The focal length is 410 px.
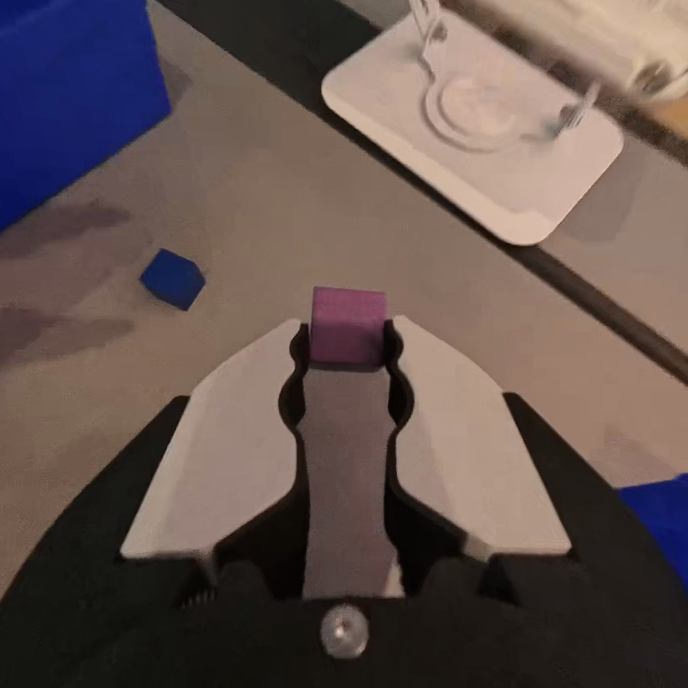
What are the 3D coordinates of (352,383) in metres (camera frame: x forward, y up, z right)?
(0.266, -0.026, 0.006)

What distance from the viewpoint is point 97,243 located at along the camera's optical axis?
0.287 m

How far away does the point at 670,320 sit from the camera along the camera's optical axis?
0.295 m

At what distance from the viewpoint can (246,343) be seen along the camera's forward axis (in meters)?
0.270

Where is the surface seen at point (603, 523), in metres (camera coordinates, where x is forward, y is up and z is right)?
(0.066, -0.029, 0.043)

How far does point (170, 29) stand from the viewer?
1.175ft

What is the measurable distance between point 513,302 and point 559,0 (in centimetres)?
16.8

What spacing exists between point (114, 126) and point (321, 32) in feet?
0.671

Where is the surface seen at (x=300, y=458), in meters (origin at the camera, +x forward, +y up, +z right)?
(0.079, -0.022, -0.008)

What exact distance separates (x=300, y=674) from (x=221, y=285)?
261 mm

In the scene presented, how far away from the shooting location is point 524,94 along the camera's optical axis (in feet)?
1.146

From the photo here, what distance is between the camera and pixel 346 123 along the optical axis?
33.8 cm

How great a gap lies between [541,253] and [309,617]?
0.317 meters

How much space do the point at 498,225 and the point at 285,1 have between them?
29.1 cm

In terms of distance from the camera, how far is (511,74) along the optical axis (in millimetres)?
356

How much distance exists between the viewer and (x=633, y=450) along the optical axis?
0.263 m

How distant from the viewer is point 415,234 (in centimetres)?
30.5
